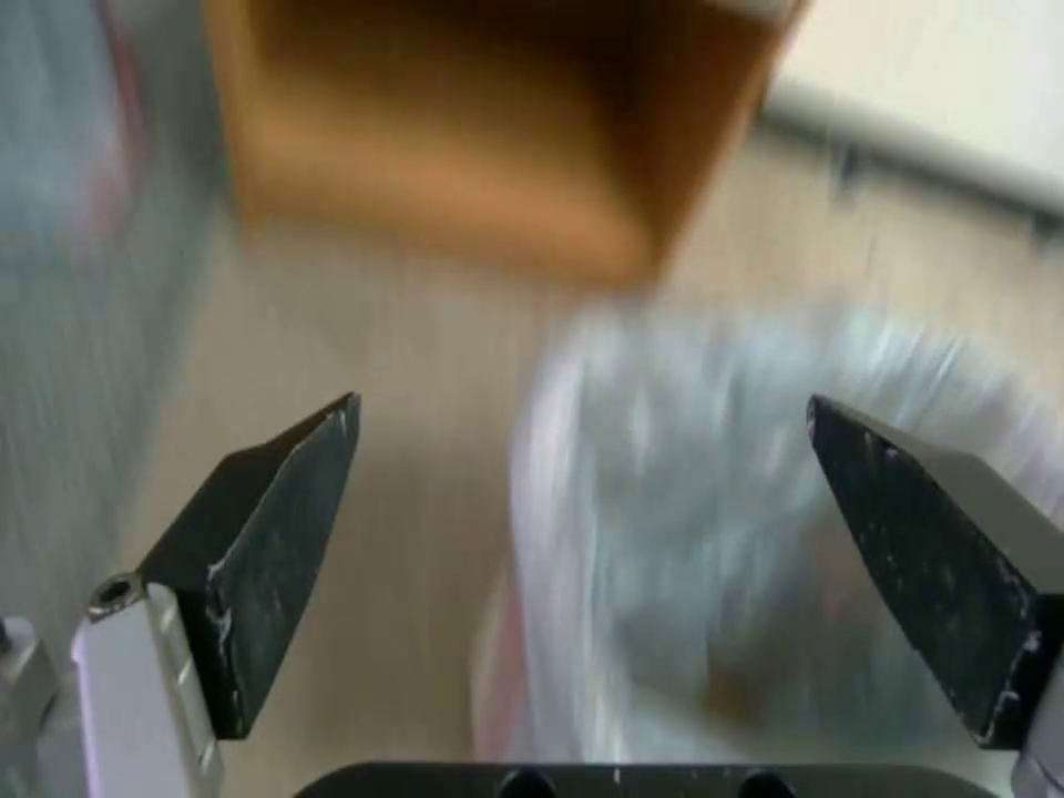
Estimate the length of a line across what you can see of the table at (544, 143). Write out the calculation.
True span: about 40.4 cm
Edges: (229, 143), (728, 143)
Apparent span = 728 - 229 = 499 px
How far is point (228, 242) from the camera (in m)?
0.501
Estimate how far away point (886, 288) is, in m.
0.763
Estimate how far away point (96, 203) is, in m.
0.457
